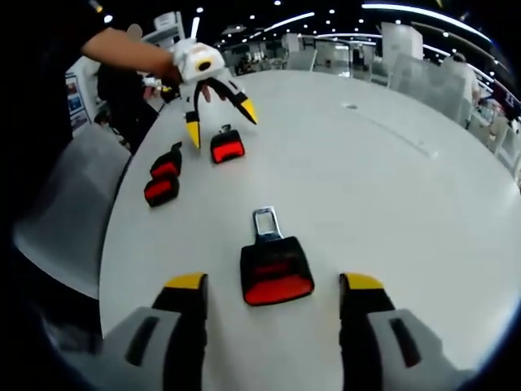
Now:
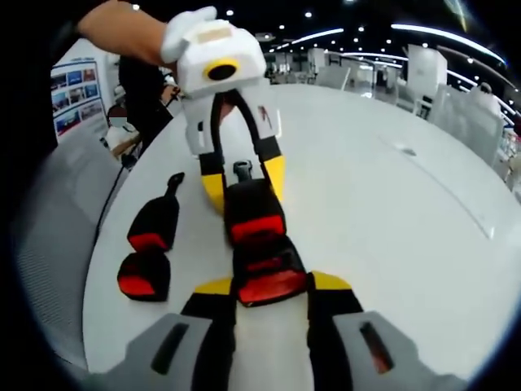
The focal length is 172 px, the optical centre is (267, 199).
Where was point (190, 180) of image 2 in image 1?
[188, 144]
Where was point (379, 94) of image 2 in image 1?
[357, 72]
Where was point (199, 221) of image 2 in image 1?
[197, 160]
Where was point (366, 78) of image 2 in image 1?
[343, 58]
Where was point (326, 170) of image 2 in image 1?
[279, 123]
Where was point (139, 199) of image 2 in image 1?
[150, 164]
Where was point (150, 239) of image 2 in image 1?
[167, 168]
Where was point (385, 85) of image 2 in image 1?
[362, 63]
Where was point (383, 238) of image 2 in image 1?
[314, 149]
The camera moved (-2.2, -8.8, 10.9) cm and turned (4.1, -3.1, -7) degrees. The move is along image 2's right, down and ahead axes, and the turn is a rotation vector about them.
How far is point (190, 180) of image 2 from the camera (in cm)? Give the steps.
Same point in image 1: (188, 144)
Lens distortion: too large to triangulate
Depth by eye: about 25.2 cm
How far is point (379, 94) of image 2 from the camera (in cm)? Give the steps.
Same point in image 1: (357, 72)
Lens distortion: too large to triangulate
Depth by eye: about 367.7 cm
